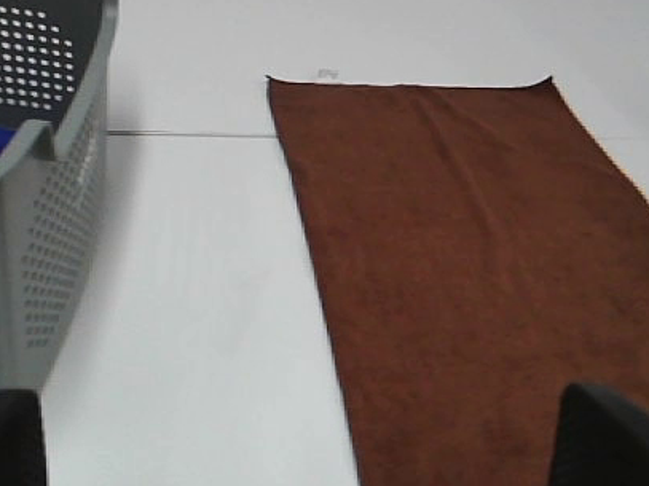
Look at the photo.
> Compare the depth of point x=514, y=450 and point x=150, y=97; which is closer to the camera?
point x=514, y=450
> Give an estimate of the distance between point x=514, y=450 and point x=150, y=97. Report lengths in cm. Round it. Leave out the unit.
48
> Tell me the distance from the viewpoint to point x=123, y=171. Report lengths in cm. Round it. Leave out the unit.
67
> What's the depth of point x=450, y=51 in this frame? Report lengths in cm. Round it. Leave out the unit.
94
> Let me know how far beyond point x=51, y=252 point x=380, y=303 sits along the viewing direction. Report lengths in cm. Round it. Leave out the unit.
14
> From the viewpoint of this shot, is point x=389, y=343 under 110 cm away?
Yes
